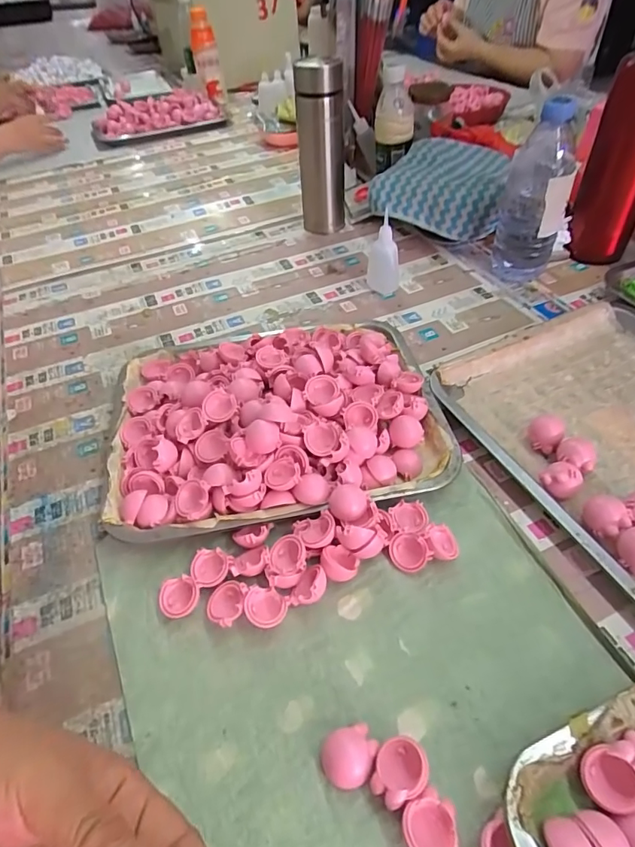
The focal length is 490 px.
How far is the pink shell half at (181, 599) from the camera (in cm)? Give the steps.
Edges: (182, 574), (182, 618)
Real size ~ 3.1 cm
Apparent size = 618 - 574 = 44 px
Depth = focal length * real size / apparent size = 490 * 3.1 / 44 = 34.5 cm
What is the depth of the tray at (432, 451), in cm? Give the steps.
Edges: (99, 516), (460, 451)
Real size ~ 34.4 cm
Apparent size = sqrt((460 - 99)**2 + (516 - 451)**2) = 367 px
Depth = focal length * real size / apparent size = 490 * 34.4 / 367 = 45.9 cm
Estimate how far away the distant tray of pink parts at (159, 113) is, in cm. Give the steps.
Edges: (93, 133), (223, 108)
Real size ~ 32.8 cm
Apparent size = sqrt((223 - 93)**2 + (133 - 108)**2) = 132 px
Depth = focal length * real size / apparent size = 490 * 32.8 / 132 = 121.8 cm
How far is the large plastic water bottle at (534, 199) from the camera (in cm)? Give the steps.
Edges: (557, 95), (517, 281)
Real size ~ 22.4 cm
Apparent size = sqrt((557 - 517)**2 + (281 - 95)**2) = 190 px
Depth = focal length * real size / apparent size = 490 * 22.4 / 190 = 57.8 cm
